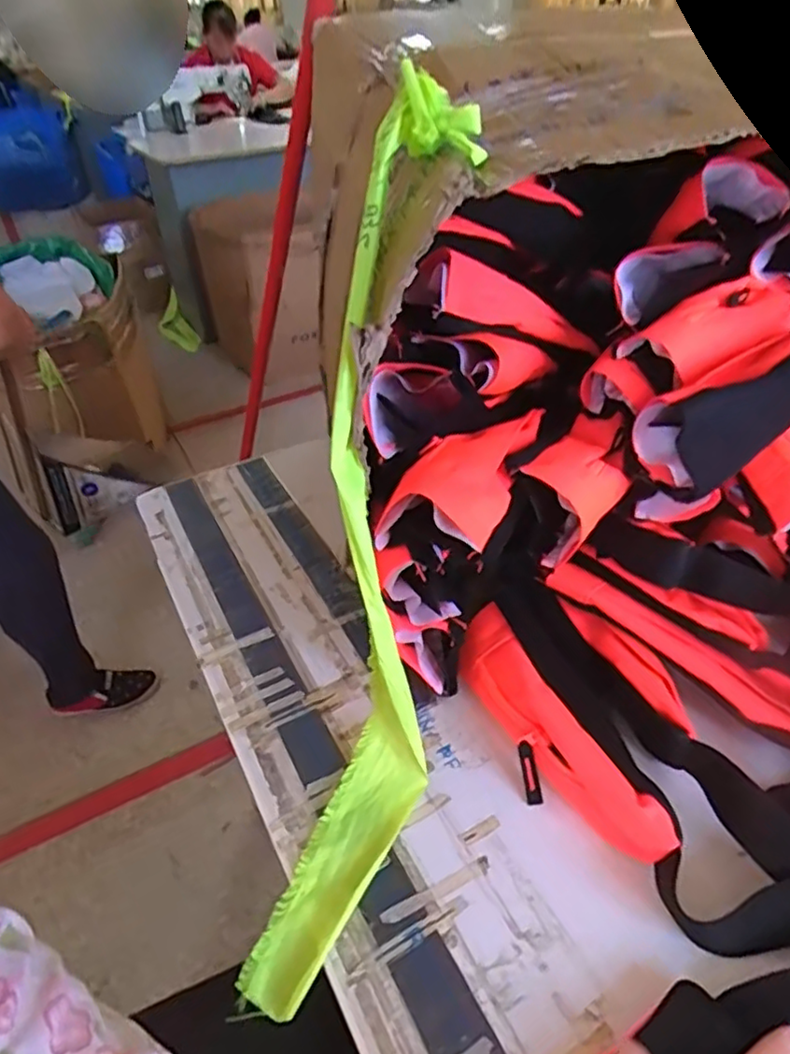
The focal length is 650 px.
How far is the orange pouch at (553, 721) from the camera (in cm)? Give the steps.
Endpoints: (466, 632), (667, 855)
Physical size ≈ 23.4 cm
Size in the image = √((667 − 466)² + (855 − 632)²) = 300 px
Distance from the camera = focal length × physical size ÷ size in the image = 650 × 23.4 ÷ 300 = 50.7 cm
